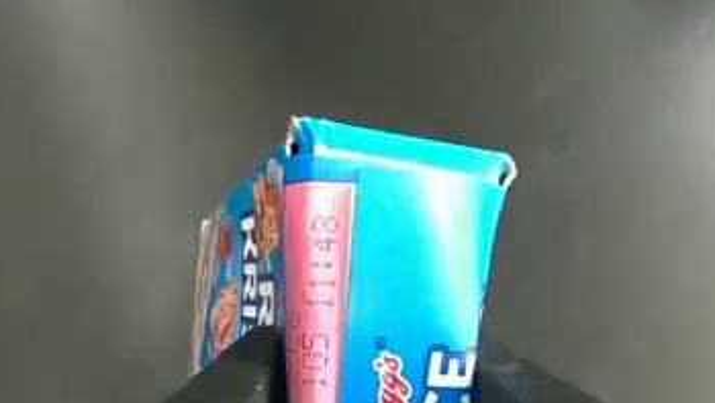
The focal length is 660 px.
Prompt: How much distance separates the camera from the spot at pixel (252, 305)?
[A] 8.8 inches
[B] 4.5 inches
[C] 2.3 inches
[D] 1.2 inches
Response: [B]

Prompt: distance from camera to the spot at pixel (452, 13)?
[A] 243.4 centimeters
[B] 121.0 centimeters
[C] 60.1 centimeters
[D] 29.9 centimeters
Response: [D]

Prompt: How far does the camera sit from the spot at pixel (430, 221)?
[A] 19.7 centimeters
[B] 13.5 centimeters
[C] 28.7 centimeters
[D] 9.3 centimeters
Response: [D]

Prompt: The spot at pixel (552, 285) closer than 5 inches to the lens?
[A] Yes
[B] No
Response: [B]

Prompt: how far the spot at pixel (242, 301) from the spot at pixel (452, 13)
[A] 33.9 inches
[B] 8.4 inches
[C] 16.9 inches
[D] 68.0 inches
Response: [B]

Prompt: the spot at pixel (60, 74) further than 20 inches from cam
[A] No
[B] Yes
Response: [A]

